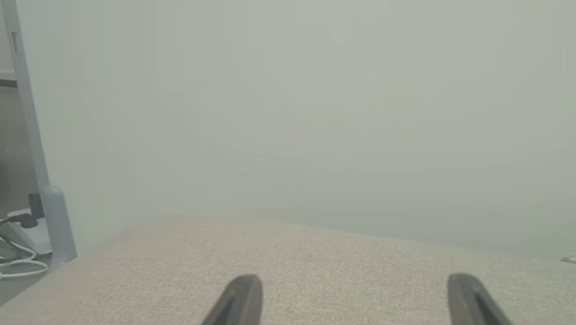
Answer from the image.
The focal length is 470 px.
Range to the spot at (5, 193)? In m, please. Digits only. 1.702
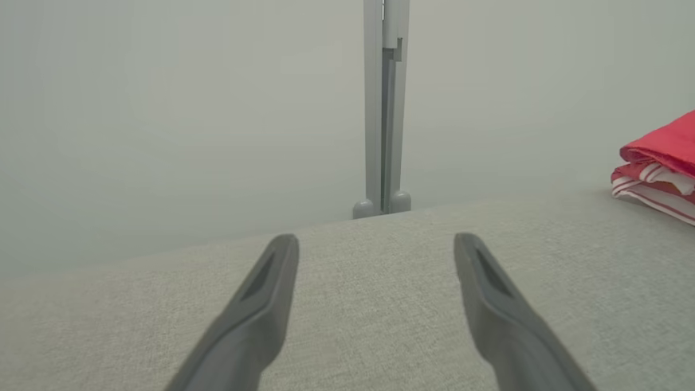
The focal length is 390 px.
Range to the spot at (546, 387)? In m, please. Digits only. 0.060
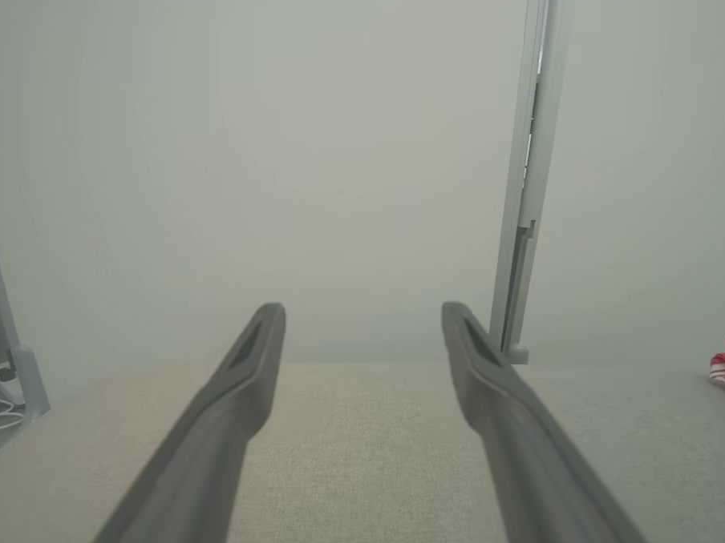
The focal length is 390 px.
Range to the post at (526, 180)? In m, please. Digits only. 0.689
